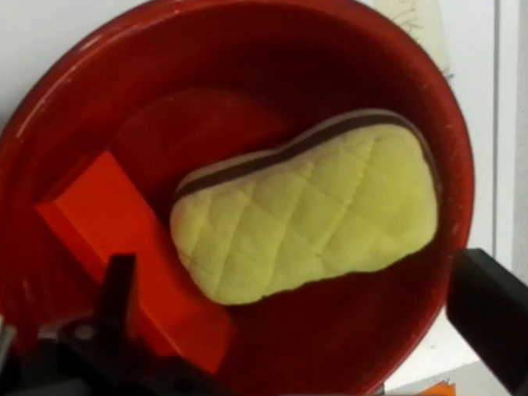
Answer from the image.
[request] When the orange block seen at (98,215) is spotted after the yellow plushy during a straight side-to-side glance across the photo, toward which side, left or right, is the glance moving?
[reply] left
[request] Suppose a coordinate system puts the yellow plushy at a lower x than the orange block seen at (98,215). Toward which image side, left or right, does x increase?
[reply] left
